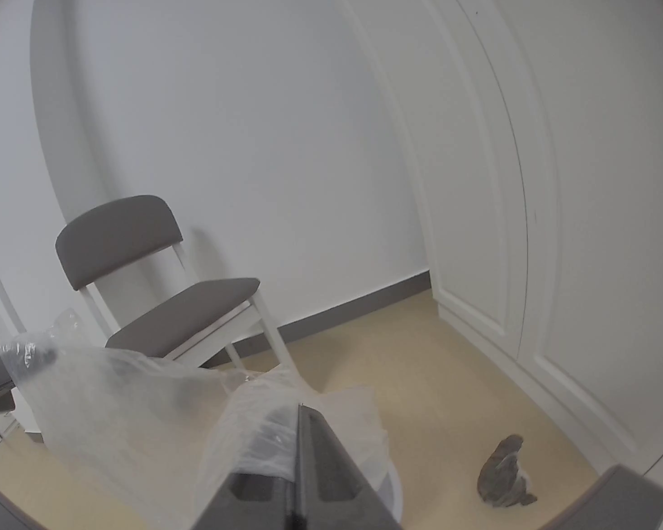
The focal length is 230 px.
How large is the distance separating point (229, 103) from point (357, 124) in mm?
479

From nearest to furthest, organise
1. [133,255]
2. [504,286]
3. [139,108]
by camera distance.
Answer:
[504,286] → [133,255] → [139,108]

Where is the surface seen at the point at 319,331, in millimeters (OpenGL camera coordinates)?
(-49, -297, -1012)

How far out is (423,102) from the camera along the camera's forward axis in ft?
1.608

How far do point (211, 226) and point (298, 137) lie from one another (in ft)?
1.522

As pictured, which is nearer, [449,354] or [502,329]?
[502,329]

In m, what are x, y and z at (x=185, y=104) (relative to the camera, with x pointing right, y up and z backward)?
(-0.517, 0.627, -0.676)

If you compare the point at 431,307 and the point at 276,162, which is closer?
the point at 276,162

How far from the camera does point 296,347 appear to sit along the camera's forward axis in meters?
0.947

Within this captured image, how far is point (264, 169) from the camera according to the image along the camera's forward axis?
80.6 centimetres

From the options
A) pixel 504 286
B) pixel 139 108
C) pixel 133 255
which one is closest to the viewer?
pixel 504 286

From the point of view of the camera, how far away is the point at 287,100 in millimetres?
755

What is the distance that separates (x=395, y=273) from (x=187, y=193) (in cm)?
91.0

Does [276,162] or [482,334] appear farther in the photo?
[276,162]

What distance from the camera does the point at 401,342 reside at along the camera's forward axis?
2.624 feet

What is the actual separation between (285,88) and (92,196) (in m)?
0.831

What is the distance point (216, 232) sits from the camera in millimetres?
823

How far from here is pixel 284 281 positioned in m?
0.927

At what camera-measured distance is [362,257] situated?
967mm

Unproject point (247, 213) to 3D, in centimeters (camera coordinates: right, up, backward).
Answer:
(-31.0, 20.0, -83.2)

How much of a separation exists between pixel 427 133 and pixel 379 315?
2.352ft

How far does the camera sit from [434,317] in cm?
87.6

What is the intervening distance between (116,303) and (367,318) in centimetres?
99.1
